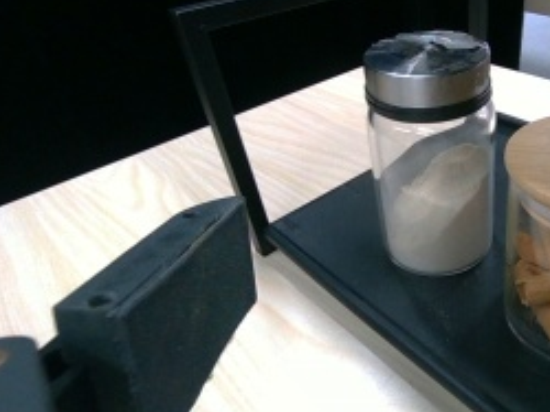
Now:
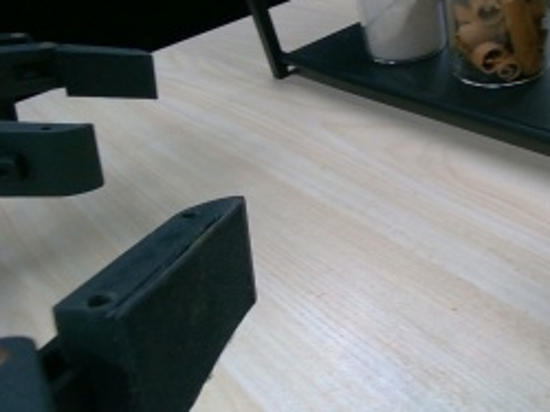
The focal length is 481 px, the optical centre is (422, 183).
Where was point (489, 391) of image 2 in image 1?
out of view
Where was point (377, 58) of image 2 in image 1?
[397, 261]
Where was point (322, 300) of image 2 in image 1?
out of view
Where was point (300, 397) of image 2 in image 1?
out of view
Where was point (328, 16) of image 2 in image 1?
[336, 131]
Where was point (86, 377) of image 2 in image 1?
on the gripper
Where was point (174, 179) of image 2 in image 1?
out of view
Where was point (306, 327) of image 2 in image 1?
out of view
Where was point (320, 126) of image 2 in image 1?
[307, 386]
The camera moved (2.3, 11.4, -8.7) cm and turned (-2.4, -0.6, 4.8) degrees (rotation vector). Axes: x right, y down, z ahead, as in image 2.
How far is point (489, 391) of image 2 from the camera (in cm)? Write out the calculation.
Same point in image 1: out of view, so can't triangulate
Depth ≈ 14.3 cm
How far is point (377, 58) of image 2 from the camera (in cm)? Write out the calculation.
Same point in image 1: (397, 261)
Lens distortion: small
With the camera's turn undone = (397, 261) rotated by (2.4, 0.6, -4.8) degrees = (408, 242)
Parallax in y = 242 - 58 = 184 px
Pixels from centre = 242 - 183 = 59 px
Depth = (focal length × move down - pixels from centre × move ahead) / parallax = (481 × 11.4 - 59 × (-8.7)) / 184 = (5483.4 - (-513.3)) / 184 = 5996.7 / 184 = 32.6 cm
